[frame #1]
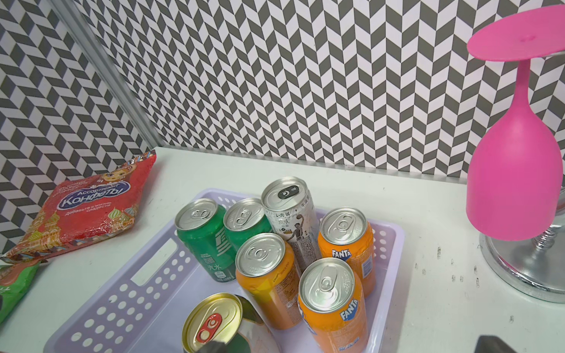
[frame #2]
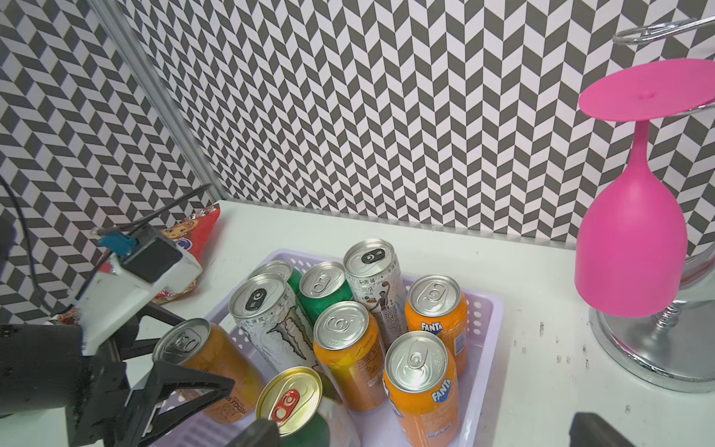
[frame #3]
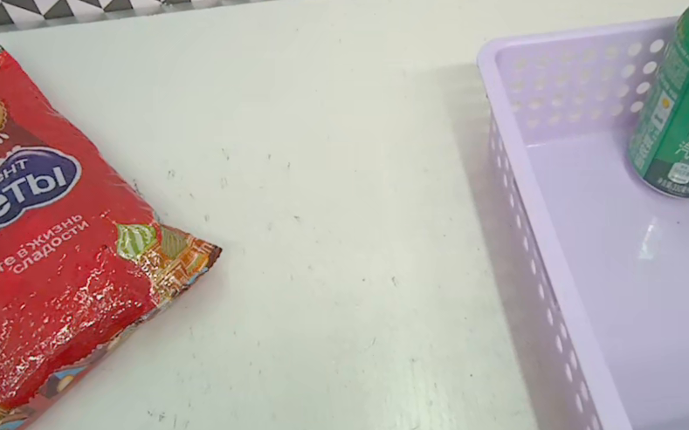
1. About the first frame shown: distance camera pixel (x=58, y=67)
~69.7 cm.
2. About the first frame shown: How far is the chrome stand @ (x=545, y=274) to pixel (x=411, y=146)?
~28.1 cm.
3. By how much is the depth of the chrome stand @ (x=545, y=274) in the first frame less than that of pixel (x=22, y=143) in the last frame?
14.1 cm.
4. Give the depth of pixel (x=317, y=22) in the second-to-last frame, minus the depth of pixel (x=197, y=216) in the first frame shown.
13.6 cm.
